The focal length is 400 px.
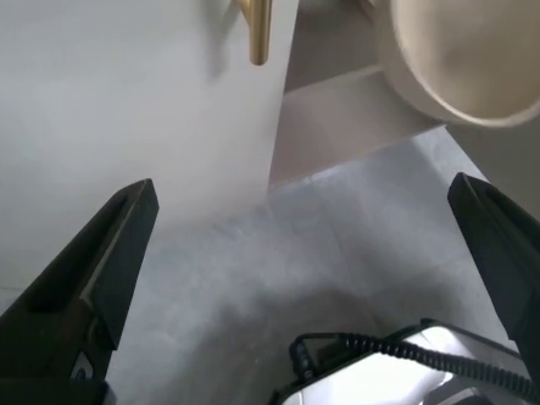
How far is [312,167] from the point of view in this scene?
68.6 centimetres

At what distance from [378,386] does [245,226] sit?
38.7 centimetres

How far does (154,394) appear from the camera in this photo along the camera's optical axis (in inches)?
27.01

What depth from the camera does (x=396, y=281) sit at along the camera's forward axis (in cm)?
77.8

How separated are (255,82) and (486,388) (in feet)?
1.562

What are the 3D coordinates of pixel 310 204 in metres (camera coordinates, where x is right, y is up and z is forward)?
(0.081, -0.004, 0.803)

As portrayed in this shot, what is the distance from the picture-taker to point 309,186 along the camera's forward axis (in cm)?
81.5

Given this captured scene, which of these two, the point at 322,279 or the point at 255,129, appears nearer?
the point at 255,129

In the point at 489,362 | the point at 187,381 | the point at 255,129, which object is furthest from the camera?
the point at 187,381

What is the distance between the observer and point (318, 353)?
0.525 meters

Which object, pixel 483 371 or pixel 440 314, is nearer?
pixel 483 371

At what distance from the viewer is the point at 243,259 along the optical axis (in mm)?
761

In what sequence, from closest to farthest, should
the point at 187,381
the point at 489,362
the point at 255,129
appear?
the point at 255,129
the point at 489,362
the point at 187,381

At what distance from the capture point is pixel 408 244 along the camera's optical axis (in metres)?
0.800

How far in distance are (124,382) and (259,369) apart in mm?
233

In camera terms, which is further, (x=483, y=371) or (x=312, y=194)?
(x=312, y=194)

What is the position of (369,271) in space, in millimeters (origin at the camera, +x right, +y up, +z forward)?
(197, -135, 778)

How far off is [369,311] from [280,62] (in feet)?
1.905

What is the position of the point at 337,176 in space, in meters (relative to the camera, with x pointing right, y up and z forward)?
(0.139, 0.054, 0.826)

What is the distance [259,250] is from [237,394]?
26.0cm

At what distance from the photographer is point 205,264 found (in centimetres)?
75.2

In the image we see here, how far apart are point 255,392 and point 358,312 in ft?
0.786

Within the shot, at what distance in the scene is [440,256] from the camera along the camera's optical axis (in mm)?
799
